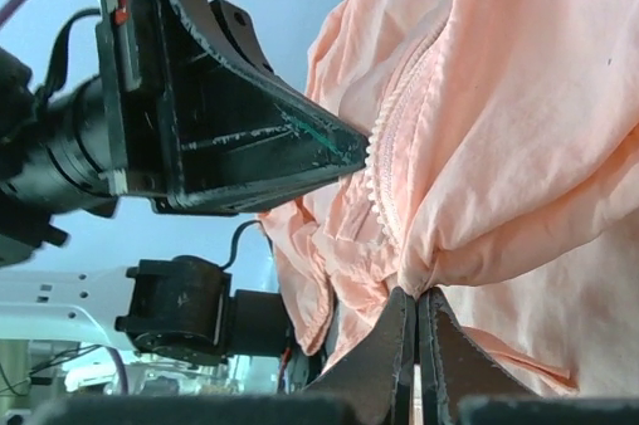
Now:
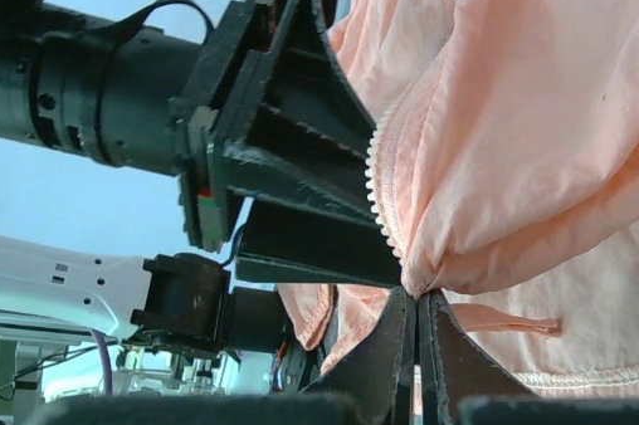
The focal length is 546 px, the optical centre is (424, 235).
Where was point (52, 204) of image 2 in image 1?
hidden
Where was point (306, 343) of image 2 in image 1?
[307, 348]
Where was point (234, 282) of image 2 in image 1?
[236, 285]
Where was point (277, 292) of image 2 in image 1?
[280, 294]
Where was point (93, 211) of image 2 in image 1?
hidden
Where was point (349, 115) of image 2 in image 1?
moved
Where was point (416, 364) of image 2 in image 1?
on the gripper
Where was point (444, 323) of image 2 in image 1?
on the gripper
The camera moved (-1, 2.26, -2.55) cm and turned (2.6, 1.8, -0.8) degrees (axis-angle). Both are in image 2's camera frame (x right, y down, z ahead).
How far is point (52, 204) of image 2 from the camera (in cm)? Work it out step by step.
Match in image 1: hidden, so can't triangulate
Depth ≈ 71.9 cm
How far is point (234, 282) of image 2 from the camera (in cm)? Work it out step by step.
Match in image 1: (236, 285)
Lens distortion: small
Corrected for the turn = (236, 285) rotated by (-2.6, -1.8, 0.8) degrees = (215, 308)
Disparity in y = 308 - 282 = 26 px
Pixels from centre = 308 - 235 = 73 px
Depth = (focal length × move down - pixels from centre × move ahead) / disparity = (546 × 2.26 - 73 × (-2.55)) / 26 = (1233.96 - (-186.15)) / 26 = 1420.11 / 26 = 54.6 cm
